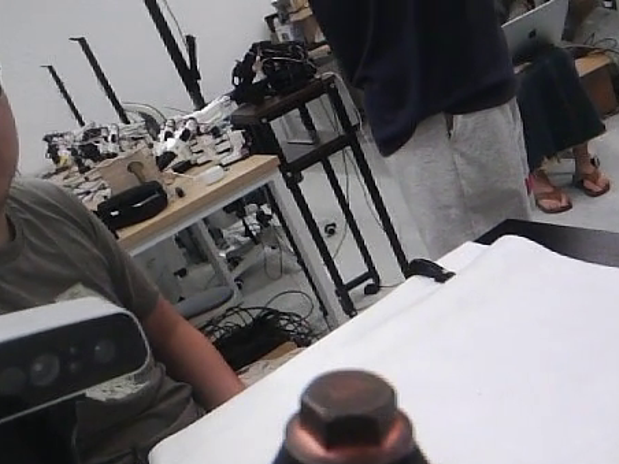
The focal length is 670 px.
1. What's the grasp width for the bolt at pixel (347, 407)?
1.5 cm
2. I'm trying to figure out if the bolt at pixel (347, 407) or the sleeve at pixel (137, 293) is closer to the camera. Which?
the bolt
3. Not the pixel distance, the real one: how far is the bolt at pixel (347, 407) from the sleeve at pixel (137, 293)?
104.5 cm
